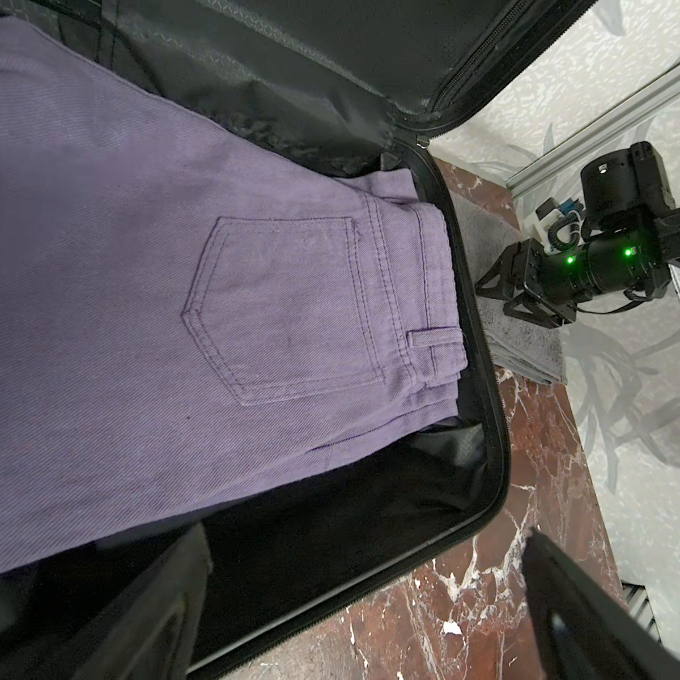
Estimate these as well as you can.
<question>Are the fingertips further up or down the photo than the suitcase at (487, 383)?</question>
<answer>down</answer>
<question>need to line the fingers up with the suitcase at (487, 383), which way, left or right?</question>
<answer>right</answer>
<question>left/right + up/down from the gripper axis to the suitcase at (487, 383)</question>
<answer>113mm right and 100mm down</answer>
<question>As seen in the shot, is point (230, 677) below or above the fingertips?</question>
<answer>below</answer>
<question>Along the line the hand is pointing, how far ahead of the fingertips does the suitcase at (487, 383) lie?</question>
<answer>around 227mm</answer>
